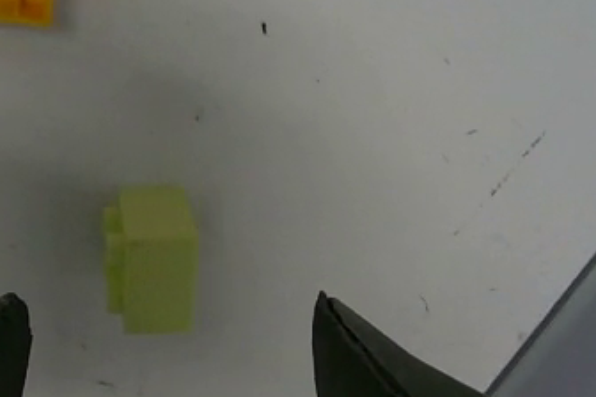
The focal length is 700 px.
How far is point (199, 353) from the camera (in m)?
0.246
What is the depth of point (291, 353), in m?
0.253
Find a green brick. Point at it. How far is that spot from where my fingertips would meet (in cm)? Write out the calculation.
Where the fingertips would meet: pixel (169, 309), depth ≈ 14.9 cm
Green brick: pixel (149, 222), depth ≈ 19.1 cm
Ahead = object depth - fingertip depth = 19.1 - 14.9 = 4.2 cm
Right of the fingertips ≈ -0.7 cm
Down from the fingertips ≈ -1.9 cm
Distance = √(ahead² + right² + down²) = √(4.2² + (-0.7)² + (-1.9)²) = 4.7 cm
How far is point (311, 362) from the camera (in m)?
0.257
